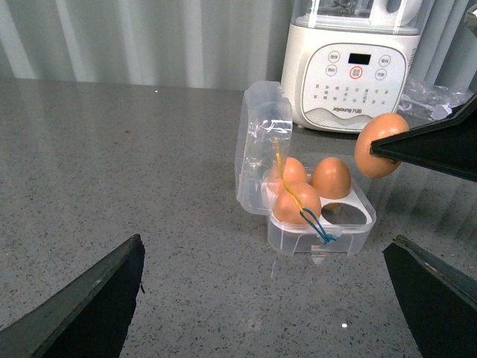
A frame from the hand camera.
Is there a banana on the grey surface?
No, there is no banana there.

Is the box at column 320, row 242 further left than the gripper is?
Nope

How much does the wrist need to advance for the fingertips to be even with the box at column 320, row 242?
13.0 cm

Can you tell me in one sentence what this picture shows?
Black gripper fingers reach over a speckled grey surface where an open clear plastic container holds brown eggs, with another egg by a fingertip and a white appliance behind.

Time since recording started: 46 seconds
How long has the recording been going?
46 seconds

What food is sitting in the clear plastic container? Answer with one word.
Eggs

